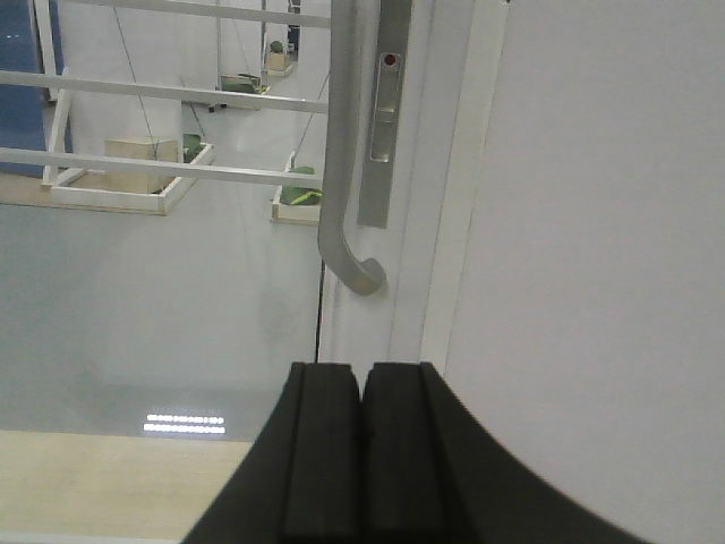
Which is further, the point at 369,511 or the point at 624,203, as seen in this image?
the point at 624,203

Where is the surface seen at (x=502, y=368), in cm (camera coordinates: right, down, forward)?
(14.8, 12.1, 59.4)

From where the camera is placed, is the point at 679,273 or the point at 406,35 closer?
the point at 406,35

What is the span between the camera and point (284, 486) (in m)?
0.079

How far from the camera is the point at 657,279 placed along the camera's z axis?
1.905ft

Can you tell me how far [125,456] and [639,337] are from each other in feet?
3.579

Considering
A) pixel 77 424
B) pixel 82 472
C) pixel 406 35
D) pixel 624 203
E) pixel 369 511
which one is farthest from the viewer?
pixel 77 424

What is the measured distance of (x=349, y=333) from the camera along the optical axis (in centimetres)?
55.2

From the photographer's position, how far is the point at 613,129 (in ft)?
1.689

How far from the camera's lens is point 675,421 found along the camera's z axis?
0.648m

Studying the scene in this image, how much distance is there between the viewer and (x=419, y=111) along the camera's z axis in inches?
19.09

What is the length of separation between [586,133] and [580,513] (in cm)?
49.5

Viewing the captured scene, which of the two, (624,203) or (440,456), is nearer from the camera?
(440,456)

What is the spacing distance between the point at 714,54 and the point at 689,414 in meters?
0.394

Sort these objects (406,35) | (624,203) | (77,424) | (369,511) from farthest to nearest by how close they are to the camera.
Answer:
1. (77,424)
2. (624,203)
3. (406,35)
4. (369,511)

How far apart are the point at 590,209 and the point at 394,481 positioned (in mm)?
513

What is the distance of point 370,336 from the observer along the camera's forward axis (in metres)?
0.558

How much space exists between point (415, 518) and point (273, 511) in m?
0.019

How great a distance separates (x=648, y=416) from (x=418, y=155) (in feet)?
1.348

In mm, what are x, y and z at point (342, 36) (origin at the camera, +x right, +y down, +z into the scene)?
(-14, -164, 425)

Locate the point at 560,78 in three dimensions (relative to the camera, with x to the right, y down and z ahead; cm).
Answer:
(17.2, -15.2, 49.0)

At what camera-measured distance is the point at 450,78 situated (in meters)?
0.476

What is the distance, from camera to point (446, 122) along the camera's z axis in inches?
19.36
